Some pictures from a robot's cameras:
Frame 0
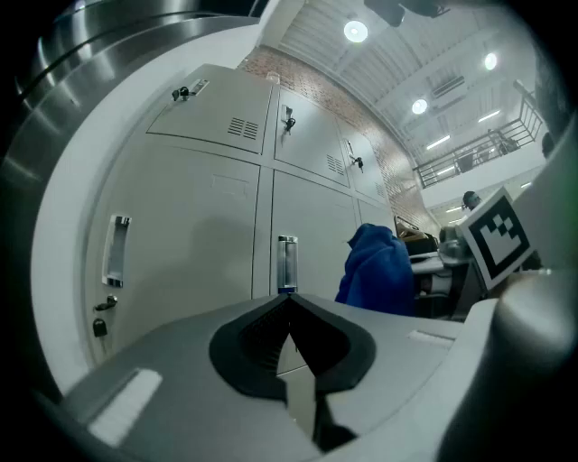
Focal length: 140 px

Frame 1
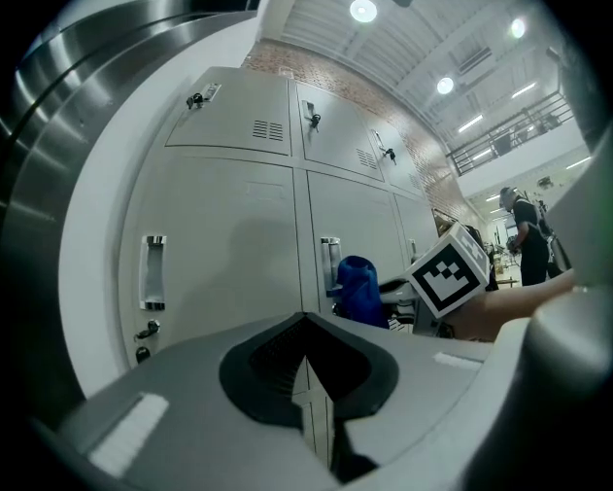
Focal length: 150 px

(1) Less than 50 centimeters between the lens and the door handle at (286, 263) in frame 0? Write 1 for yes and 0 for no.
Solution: 1
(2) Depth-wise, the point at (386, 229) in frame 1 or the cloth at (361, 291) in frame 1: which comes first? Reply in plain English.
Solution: the cloth at (361, 291) in frame 1
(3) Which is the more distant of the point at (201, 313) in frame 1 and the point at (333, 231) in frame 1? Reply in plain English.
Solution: The point at (333, 231) in frame 1 is deeper.
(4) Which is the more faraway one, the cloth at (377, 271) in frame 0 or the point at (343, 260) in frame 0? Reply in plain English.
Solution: That would be the point at (343, 260) in frame 0.
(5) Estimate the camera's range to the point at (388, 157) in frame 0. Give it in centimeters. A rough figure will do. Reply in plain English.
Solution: Looks like 264 centimeters.
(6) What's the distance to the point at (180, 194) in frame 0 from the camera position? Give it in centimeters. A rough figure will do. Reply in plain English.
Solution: Maybe 18 centimeters.
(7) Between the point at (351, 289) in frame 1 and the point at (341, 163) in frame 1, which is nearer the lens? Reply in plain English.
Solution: The point at (351, 289) in frame 1 is nearer.
